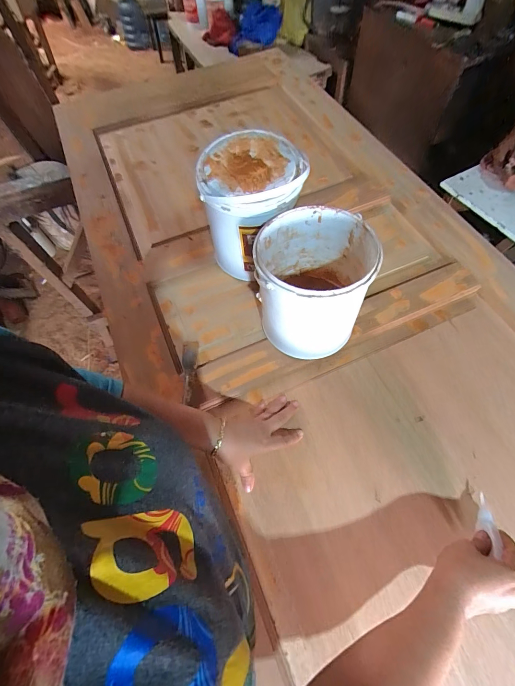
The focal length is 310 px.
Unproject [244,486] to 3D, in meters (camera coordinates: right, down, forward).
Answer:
(-0.020, 0.220, 0.474)

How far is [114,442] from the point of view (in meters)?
0.233

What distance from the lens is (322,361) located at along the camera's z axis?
1.903ft

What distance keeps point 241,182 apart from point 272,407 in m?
0.372

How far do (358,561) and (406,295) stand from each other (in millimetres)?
474

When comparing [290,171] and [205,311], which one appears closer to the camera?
[290,171]

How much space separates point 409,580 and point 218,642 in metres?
0.356

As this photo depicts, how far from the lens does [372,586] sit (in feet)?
1.389

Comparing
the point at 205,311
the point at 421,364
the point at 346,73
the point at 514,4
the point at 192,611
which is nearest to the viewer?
the point at 192,611

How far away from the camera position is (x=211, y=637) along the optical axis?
194 millimetres

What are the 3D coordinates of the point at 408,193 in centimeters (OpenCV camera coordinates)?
(37.2, -37.0, 76.5)

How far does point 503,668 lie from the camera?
15.03 inches

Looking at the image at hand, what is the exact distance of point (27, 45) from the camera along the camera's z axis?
1850 mm

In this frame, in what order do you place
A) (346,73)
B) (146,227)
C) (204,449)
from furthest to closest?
(346,73) → (146,227) → (204,449)

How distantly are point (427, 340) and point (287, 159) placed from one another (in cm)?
41.6

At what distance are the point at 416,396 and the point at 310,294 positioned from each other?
29.3 cm

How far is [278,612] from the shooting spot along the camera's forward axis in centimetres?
42.0

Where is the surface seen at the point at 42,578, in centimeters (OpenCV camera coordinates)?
(-7.6, 8.3, 11.0)

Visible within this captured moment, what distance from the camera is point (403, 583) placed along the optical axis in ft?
1.400

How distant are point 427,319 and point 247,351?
1.178ft

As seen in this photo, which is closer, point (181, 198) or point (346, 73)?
point (181, 198)

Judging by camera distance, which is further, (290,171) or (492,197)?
(492,197)

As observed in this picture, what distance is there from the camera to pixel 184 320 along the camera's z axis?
0.631m
